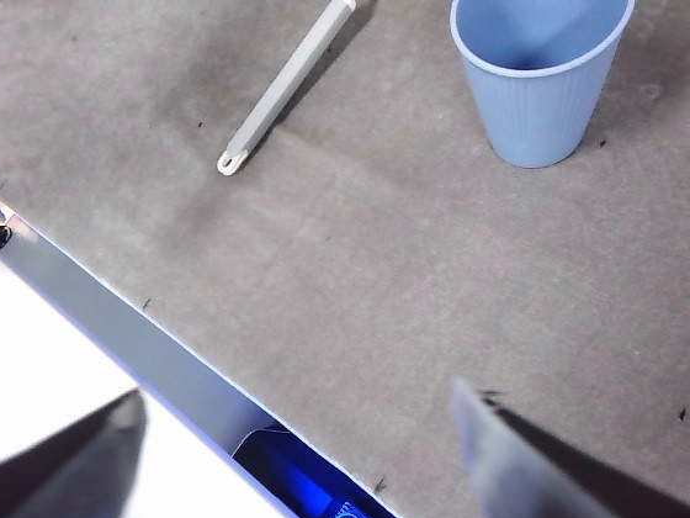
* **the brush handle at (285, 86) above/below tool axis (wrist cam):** up 6.6cm
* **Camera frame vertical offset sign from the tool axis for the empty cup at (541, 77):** up
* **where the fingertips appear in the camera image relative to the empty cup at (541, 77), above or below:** below
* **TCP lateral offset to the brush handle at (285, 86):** left 1.5cm
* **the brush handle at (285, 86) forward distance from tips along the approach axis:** 34.6cm
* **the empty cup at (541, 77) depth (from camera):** 25.9cm
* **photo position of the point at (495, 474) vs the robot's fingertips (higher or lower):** lower
